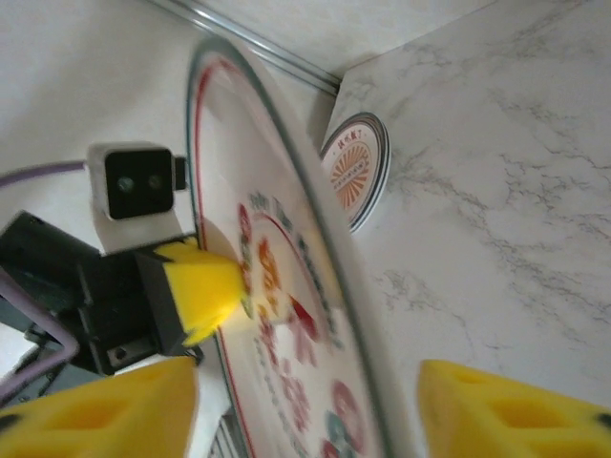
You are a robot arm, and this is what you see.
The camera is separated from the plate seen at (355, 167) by 55.2cm.
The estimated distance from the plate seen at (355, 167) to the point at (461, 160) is 17.8cm.
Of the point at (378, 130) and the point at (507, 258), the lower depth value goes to the point at (507, 258).
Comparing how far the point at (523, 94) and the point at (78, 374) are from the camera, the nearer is the point at (78, 374).
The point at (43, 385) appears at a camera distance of 26.2cm.
